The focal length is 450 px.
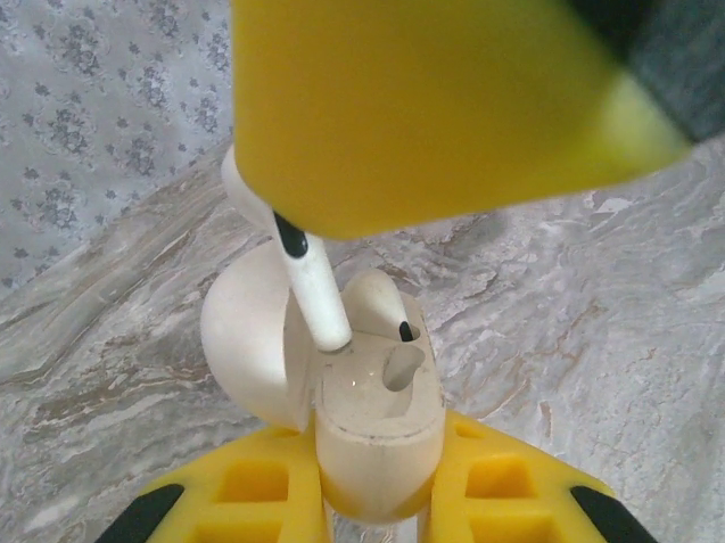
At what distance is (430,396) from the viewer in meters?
0.067

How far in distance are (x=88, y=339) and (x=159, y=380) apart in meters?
0.099

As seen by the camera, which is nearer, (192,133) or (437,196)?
(437,196)

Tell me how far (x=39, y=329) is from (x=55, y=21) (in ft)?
1.022

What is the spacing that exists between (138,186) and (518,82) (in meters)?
0.631

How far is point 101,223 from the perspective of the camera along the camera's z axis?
548mm

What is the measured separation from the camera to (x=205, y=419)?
12.59 inches

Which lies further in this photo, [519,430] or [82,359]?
[82,359]

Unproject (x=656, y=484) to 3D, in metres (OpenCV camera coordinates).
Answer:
(0.164, 0.119, 0.244)

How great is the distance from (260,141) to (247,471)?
5.1 cm

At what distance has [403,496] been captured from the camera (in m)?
0.065

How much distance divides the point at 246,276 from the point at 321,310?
0.014 meters

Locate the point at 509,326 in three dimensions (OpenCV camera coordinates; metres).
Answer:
(0.111, 0.042, 0.337)

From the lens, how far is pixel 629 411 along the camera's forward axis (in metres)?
0.276

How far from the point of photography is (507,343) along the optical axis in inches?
12.85

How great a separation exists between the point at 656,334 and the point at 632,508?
12.8 cm

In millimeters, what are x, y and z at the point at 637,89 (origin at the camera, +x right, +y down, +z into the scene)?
(17, -11, 27)

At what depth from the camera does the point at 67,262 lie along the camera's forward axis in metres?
0.485

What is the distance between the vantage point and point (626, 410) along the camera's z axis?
0.906 feet

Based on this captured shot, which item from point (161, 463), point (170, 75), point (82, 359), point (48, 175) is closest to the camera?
point (161, 463)

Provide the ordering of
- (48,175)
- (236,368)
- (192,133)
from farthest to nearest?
(192,133) > (48,175) > (236,368)

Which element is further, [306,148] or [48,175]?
[48,175]

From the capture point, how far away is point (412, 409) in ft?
0.212
